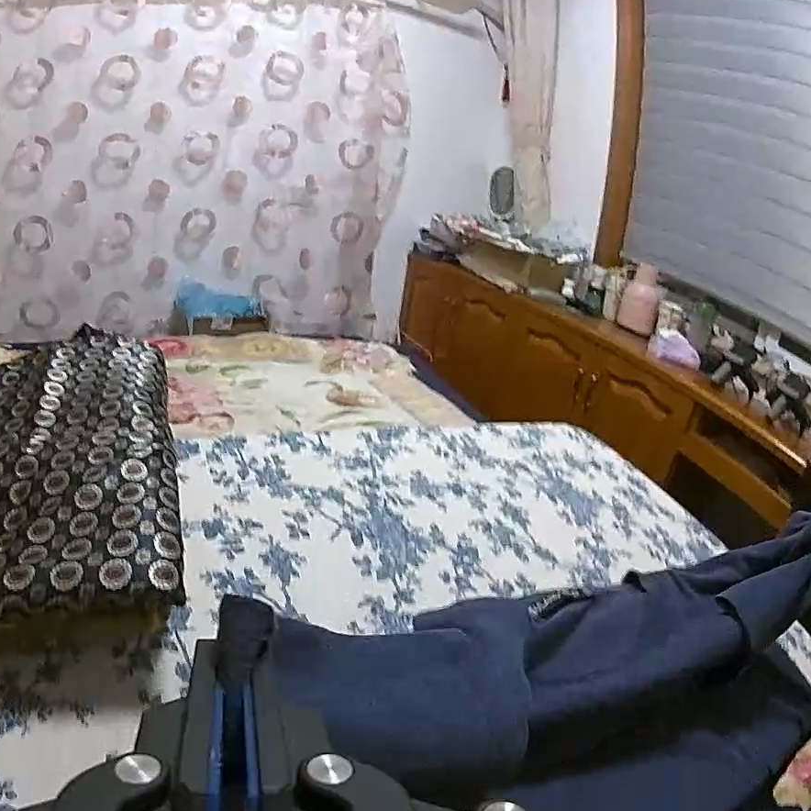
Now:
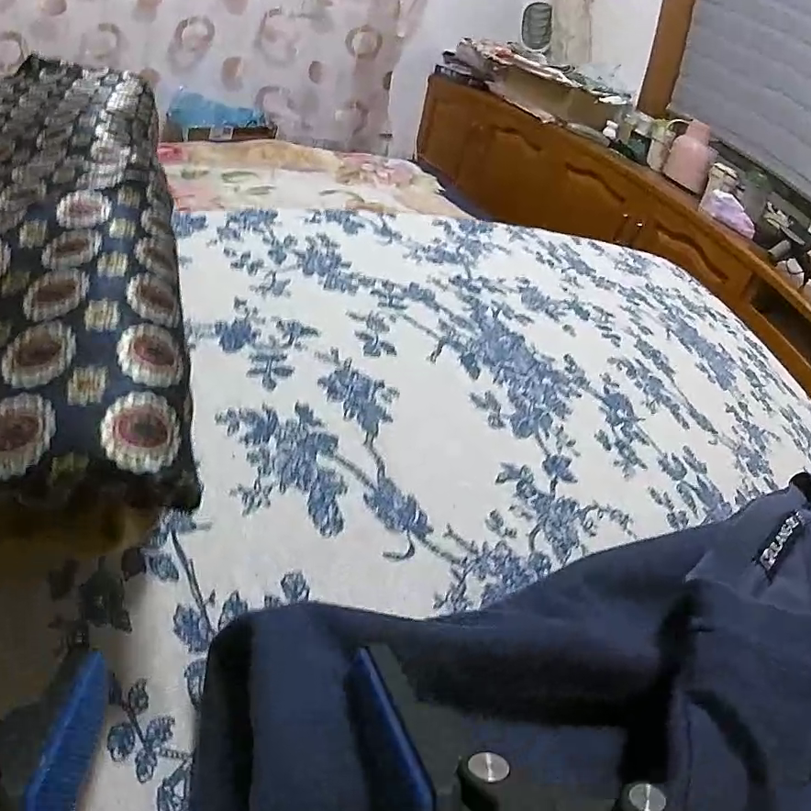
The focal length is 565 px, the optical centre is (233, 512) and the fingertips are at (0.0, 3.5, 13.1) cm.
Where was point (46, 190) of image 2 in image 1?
[113, 454]
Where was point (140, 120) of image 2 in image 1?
[157, 391]
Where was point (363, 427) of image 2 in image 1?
[281, 580]
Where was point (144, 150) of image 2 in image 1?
[161, 422]
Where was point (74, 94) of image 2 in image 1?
[116, 364]
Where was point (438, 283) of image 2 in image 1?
[349, 484]
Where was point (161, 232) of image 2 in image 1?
[170, 482]
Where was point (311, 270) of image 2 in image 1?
[264, 482]
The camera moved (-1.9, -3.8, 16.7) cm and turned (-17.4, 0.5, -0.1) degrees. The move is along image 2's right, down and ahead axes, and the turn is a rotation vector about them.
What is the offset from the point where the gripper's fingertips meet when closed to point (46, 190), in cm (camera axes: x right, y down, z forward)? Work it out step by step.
Same point in image 1: (113, 454)
Lens distortion: too large to triangulate
Depth ≈ 14.6 cm
Right of the camera ≈ -5.8 cm
Down from the camera ≈ -9.9 cm
From the fingertips = (right, down, depth) - fingertips = (-5.8, -9.9, 14.6) - (0.0, 3.5, 13.1) = (-5.8, -13.4, 1.5) cm
Would closing now pinch that exact spot? no
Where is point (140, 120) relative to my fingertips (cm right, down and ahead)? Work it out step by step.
Same point in image 1: (157, 391)
Lens distortion: too large to triangulate
Depth ≈ 21.5 cm
Right of the camera ≈ -4.3 cm
Down from the camera ≈ -18.3 cm
From the fingertips = (right, down, depth) - fingertips = (-4.3, -18.3, 21.5) - (0.0, 3.5, 13.1) = (-4.3, -21.8, 8.4) cm
Would closing now pinch that exact spot? no
